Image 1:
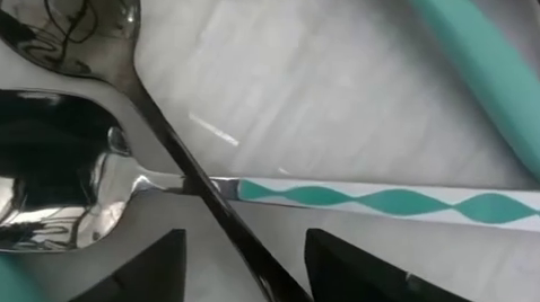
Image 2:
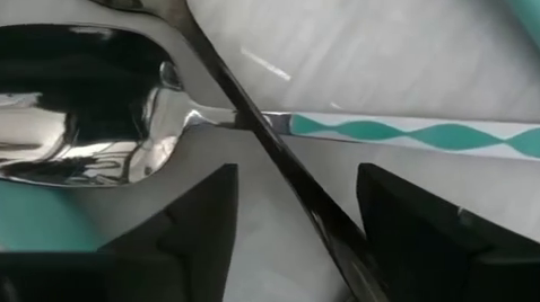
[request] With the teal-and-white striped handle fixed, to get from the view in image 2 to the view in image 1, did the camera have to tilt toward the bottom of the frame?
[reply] No.
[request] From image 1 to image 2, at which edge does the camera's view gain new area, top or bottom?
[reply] Bottom.
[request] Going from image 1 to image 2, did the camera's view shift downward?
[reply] Yes.
